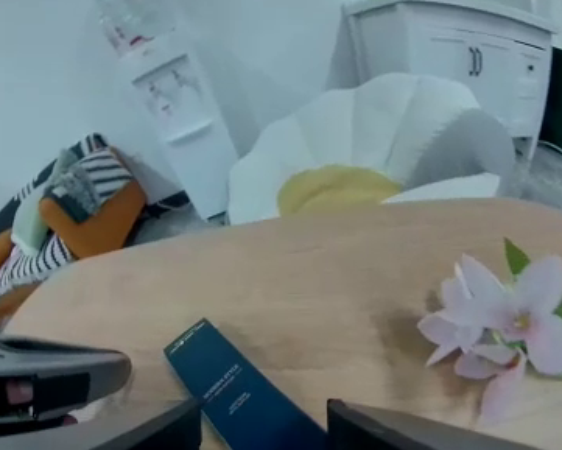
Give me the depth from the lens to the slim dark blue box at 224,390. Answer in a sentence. The slim dark blue box at 224,390 is at a depth of 108 millimetres.
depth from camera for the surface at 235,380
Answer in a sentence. Seen from the camera, the surface at 235,380 lies at a depth of 111 millimetres.
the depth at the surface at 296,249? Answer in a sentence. From the viewpoint of this photo, the surface at 296,249 is 216 millimetres away.
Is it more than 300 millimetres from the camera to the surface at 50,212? Yes
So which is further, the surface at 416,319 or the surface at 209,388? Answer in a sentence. Of the surface at 416,319 and the surface at 209,388, the one farther from the camera is the surface at 416,319.
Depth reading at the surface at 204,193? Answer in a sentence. Looking through the camera, the surface at 204,193 is about 1129 millimetres away.
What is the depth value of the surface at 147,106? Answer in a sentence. The distance from the camera to the surface at 147,106 is 882 millimetres.
